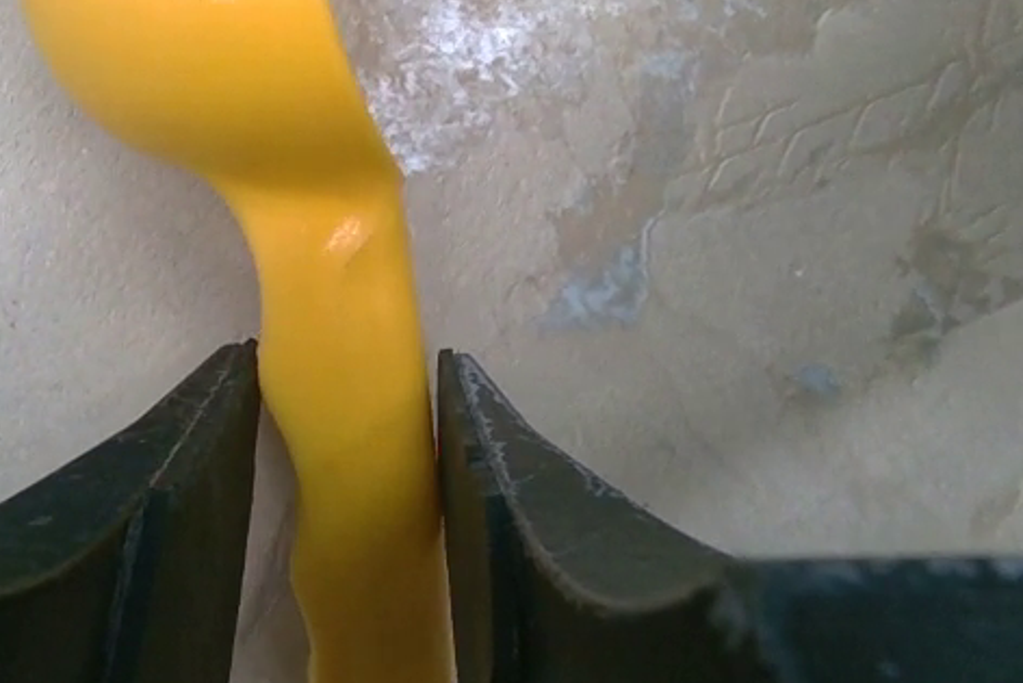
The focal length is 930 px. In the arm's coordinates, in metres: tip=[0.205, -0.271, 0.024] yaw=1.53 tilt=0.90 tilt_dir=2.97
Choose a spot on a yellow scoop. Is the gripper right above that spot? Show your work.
Yellow scoop: at (180, 18)
Spot straight below the gripper: (345, 373)
Error right in the picture ≈ -0.025 m
Error up in the picture ≈ 0.046 m
Picture right, in the arm's axes = (cos(yaw), sin(yaw)) = (cos(1.53), sin(1.53)) = (0.041, 0.999)
Picture up, in the arm's axes = (-sin(yaw), cos(yaw)) = (-0.999, 0.041)
Move = error right × picture right + error up × picture up = -0.025 × (0.041, 0.999) + 0.046 × (-0.999, 0.041) = (-0.047, -0.023) m
Goal = tip + move = (0.205, -0.271) + (-0.047, -0.023) = (0.158, -0.294) m
Length of the move = √((-0.047)² + (-0.023)²) = 0.052 m
Lined up (within 0.02 m)? 0.052 ≥ 0.02, so no
